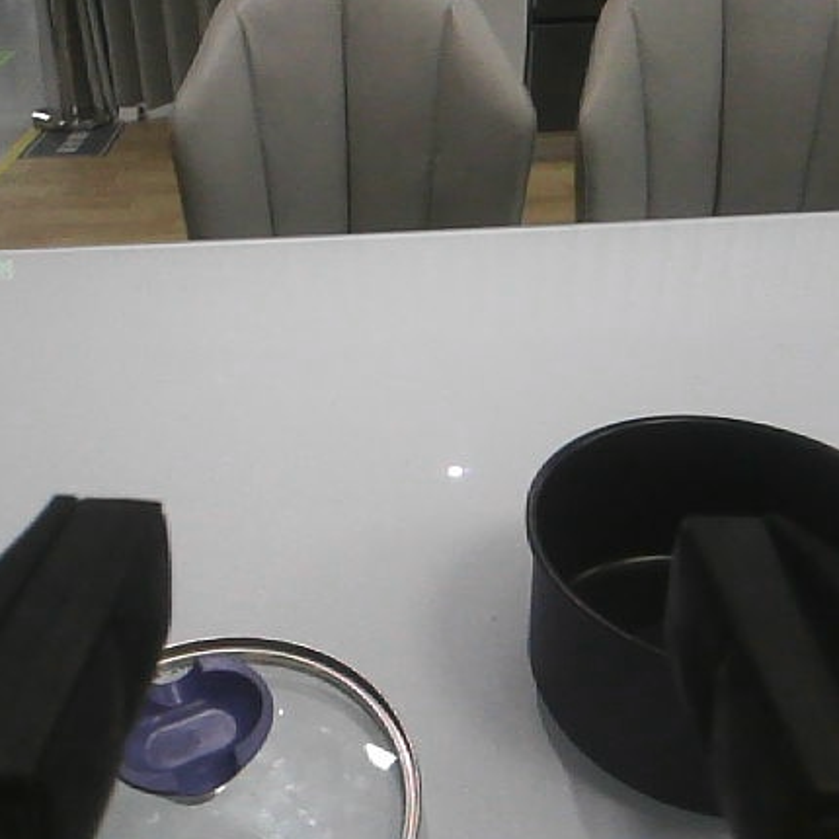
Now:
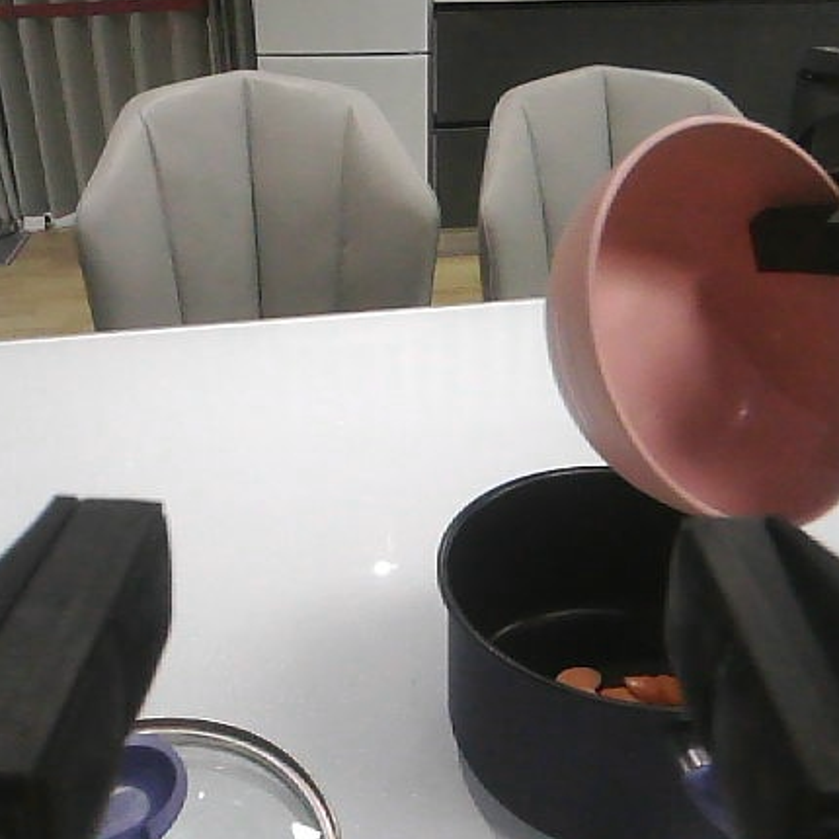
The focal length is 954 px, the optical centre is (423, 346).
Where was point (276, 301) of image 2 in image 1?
[366, 209]
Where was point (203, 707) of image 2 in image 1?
[288, 627]
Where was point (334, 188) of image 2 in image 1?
[428, 93]
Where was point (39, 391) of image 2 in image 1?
[135, 297]
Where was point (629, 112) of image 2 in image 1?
[747, 16]
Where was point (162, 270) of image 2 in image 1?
[254, 173]
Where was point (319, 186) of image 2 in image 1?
[413, 90]
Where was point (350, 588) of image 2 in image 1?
[433, 517]
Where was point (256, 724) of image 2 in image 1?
[338, 649]
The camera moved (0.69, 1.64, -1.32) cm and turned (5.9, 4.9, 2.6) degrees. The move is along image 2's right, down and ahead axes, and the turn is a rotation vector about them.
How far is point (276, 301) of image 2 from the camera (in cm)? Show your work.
In image 1: (366, 209)
Lens distortion: small
Without the rotation = (366, 209) rotated by (-5.9, -4.9, -2.6) degrees = (280, 312)
Shift in y = 312 - 301 = 11 px
Pixels from centre = 312 - 346 = -34 px
Depth = (focal length * move down - pixels from centre * move ahead) / shift = (954 * 1.64 - (-34) * (-1.32)) / 11 = (1564.56 - 44.88) / 11 = 1519.68 / 11 = 138.2 cm
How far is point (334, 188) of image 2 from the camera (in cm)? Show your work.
In image 1: (428, 93)
Lens distortion: small
Without the rotation = (428, 93) rotated by (-5.9, -4.9, -2.6) degrees = (338, 197)
Shift in y = 197 - 188 = 9 px, too small to triangulate
Depth ≈ 134.1 cm
